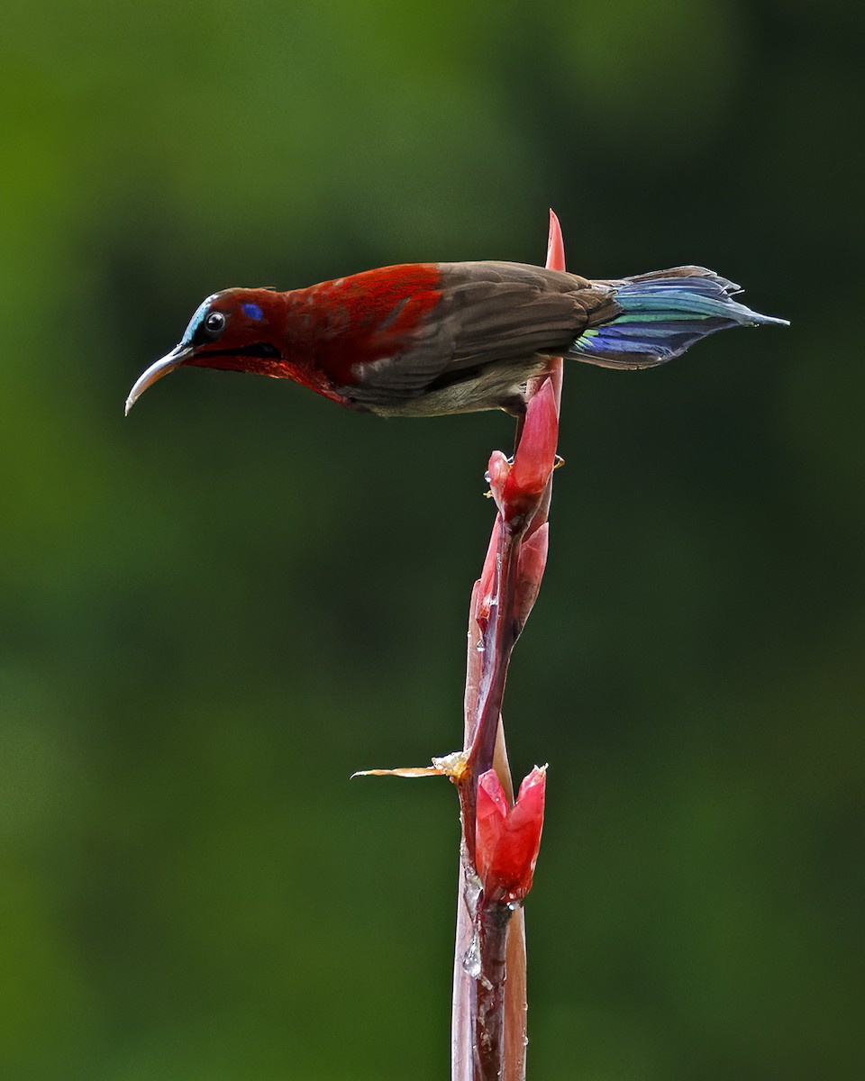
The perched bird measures 29 mm across.
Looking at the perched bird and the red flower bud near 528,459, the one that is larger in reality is the perched bird.
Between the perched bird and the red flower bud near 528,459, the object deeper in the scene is the perched bird.
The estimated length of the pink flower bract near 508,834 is 23 mm.
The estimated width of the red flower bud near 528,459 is 10 mm.
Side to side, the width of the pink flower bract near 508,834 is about 10 mm.
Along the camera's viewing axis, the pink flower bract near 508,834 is 333 mm out.
